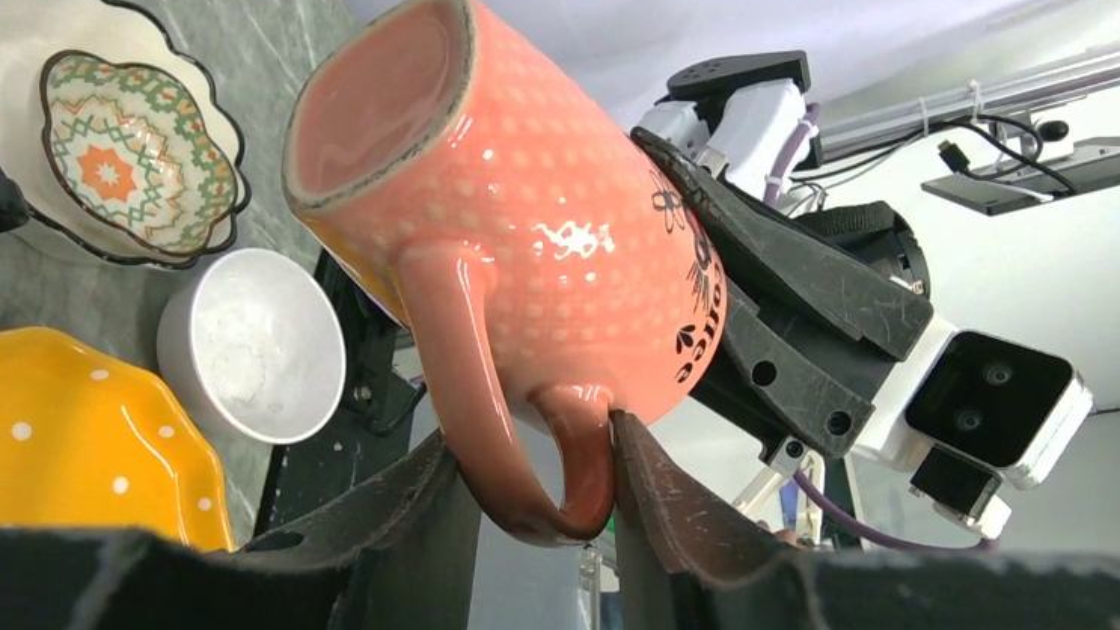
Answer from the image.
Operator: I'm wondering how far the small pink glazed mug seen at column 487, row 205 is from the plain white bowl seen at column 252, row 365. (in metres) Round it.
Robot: 0.35 metres.
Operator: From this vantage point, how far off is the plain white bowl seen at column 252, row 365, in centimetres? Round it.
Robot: 40 centimetres.
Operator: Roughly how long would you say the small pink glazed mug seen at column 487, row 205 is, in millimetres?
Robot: 85 millimetres.
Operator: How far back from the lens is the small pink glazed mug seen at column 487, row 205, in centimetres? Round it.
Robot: 10 centimetres.
